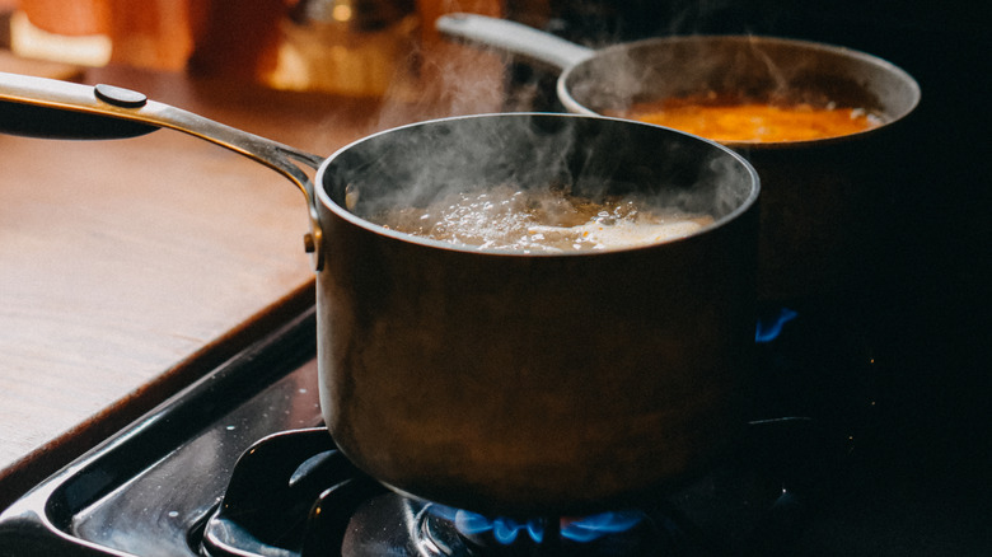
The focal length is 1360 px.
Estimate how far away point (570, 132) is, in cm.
58.3
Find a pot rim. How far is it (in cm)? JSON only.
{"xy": [520, 253], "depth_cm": 44.8}
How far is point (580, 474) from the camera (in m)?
0.48
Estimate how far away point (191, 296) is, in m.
0.75
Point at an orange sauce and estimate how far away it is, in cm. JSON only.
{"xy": [753, 121], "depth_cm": 77.8}
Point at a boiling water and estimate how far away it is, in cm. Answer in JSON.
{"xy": [539, 221], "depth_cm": 57.4}
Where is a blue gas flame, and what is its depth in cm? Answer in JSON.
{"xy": [536, 525], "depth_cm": 55.4}
